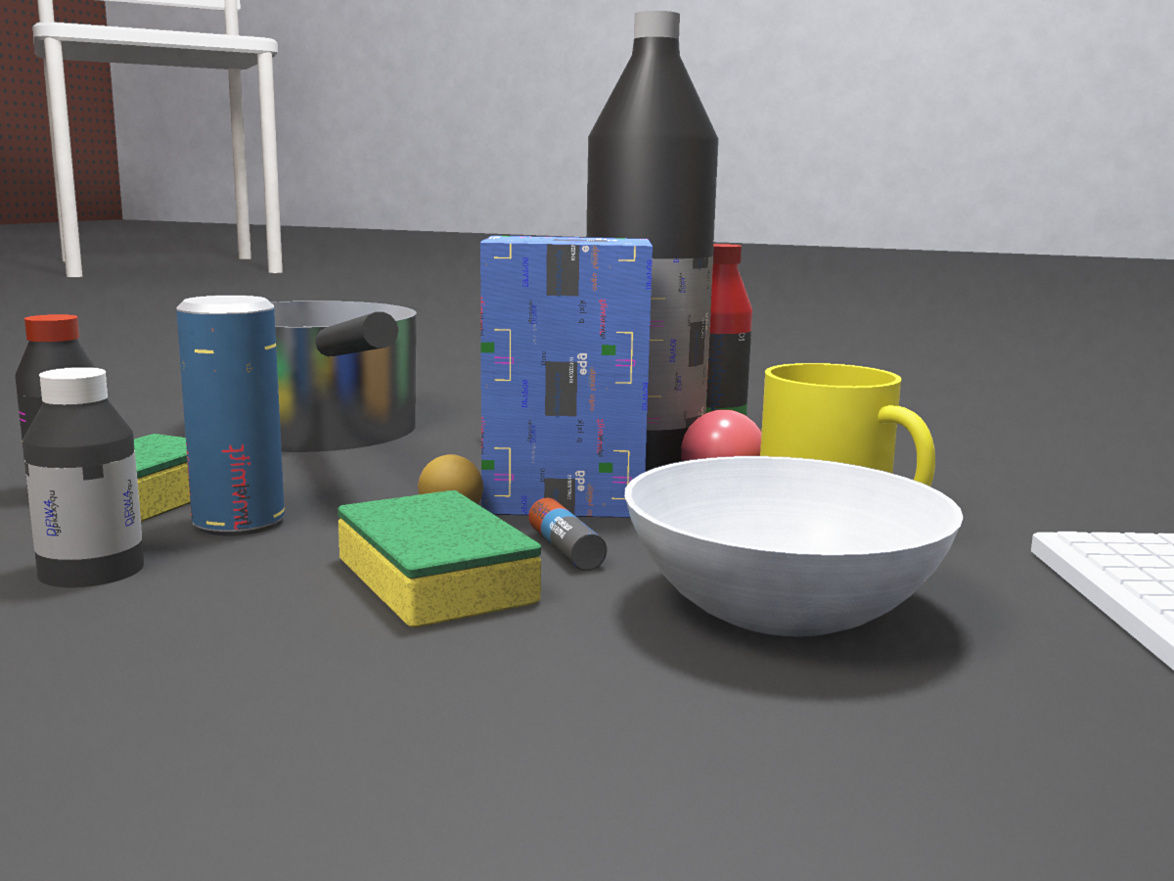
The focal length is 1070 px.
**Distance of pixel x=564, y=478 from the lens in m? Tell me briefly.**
Approximately 0.665 m.

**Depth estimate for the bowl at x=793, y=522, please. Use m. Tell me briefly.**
Looks like 0.588 m.

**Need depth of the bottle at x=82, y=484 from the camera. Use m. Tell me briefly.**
Approximately 0.531 m.

